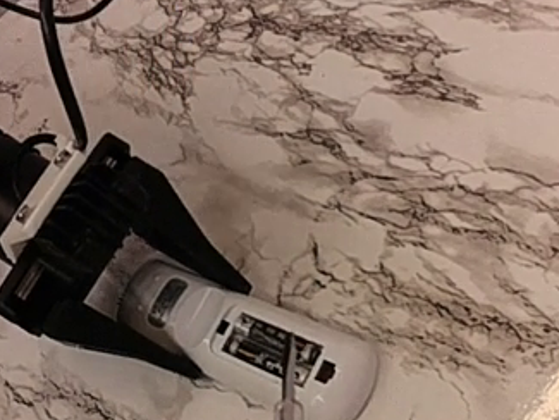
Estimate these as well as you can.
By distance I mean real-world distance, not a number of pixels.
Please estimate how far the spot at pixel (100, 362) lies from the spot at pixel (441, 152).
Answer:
approx. 9.0 inches
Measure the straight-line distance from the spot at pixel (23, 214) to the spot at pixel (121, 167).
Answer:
approx. 2.0 inches
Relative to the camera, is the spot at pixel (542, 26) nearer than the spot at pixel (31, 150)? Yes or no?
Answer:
no
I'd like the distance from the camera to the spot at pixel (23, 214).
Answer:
approx. 9.9 inches
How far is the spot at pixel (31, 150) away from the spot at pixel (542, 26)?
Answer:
approx. 13.2 inches
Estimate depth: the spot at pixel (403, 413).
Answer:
approx. 10.1 inches
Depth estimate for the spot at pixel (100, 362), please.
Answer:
approx. 12.4 inches
